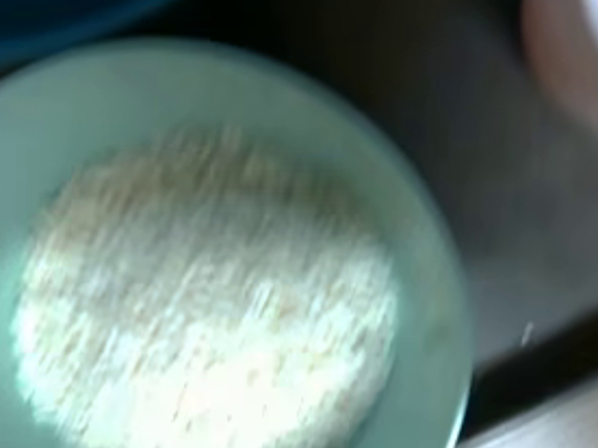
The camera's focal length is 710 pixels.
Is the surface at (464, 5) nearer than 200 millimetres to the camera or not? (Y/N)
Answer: Y
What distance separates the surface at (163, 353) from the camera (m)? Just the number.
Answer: 0.174
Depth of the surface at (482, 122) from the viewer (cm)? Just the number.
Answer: 17.3
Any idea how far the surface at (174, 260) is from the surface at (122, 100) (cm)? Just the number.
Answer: 4.1
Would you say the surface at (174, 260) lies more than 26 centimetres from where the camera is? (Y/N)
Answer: N
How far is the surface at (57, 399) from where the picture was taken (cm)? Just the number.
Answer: 17.5
